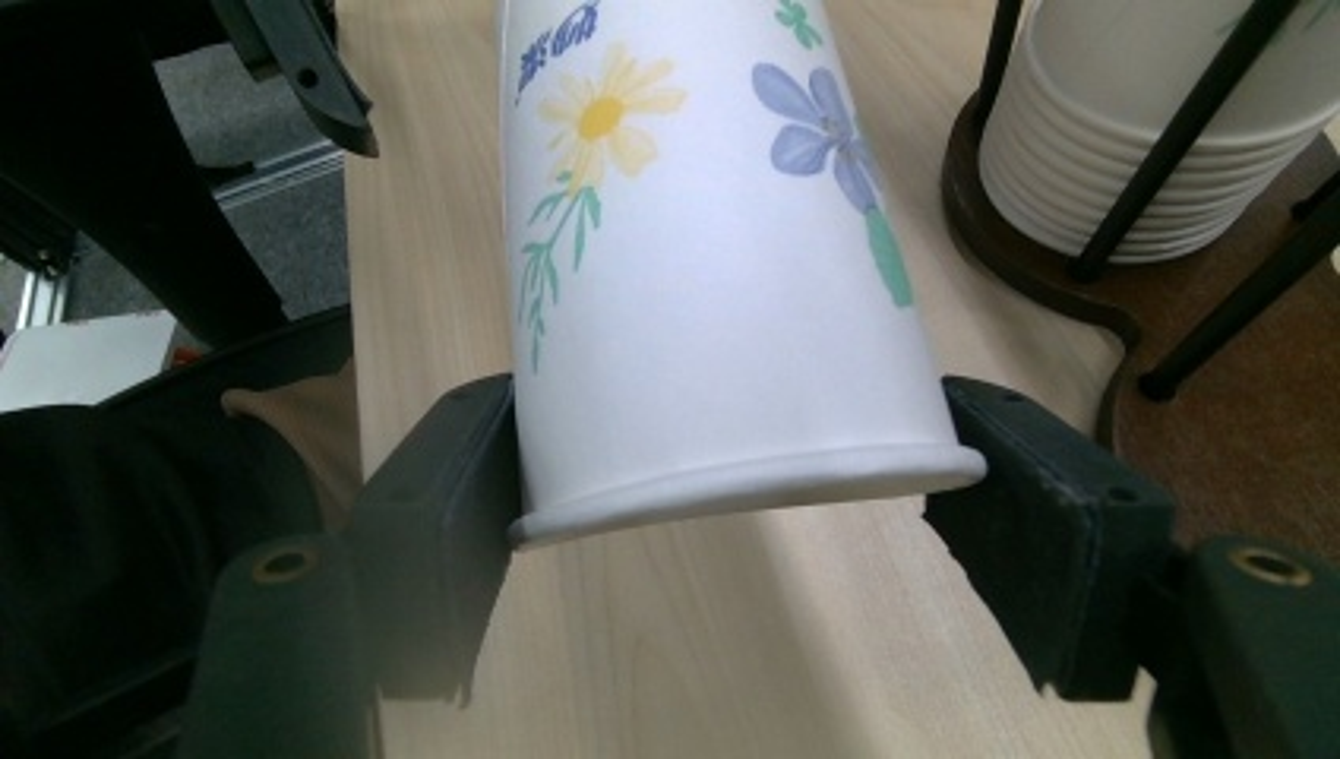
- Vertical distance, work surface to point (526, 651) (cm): 0
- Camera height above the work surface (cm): 18
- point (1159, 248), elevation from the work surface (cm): 2
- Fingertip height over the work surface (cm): 8
